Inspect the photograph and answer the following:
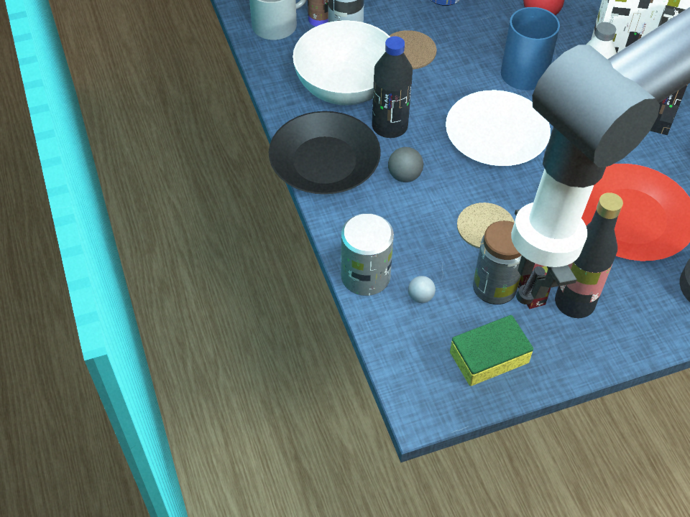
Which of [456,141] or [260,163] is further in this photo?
[260,163]

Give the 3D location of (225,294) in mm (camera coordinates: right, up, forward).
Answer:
(-290, -86, 2332)

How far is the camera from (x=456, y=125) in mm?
1612

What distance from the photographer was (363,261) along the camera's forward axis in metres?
1.352

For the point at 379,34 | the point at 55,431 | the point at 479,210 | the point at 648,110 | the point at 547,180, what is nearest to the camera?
the point at 648,110

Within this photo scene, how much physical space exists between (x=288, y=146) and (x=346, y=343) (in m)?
0.773

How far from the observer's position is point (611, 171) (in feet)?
5.096

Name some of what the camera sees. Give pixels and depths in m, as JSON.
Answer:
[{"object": "plate", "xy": [645, 212], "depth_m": 1.518}, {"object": "sponge", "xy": [491, 350], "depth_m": 1.327}]

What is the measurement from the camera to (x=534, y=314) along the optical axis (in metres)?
1.409

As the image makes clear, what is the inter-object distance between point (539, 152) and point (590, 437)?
820 millimetres

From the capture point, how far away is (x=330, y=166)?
157.0cm

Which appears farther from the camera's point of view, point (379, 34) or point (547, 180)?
point (379, 34)

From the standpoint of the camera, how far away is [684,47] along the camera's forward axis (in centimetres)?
81.5

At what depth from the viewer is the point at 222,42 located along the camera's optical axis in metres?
2.862

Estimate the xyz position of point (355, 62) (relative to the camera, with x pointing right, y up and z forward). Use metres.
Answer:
(0.018, 0.347, 1.709)

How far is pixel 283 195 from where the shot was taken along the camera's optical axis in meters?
2.516

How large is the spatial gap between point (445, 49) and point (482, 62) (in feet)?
0.236

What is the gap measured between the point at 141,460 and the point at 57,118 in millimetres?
424
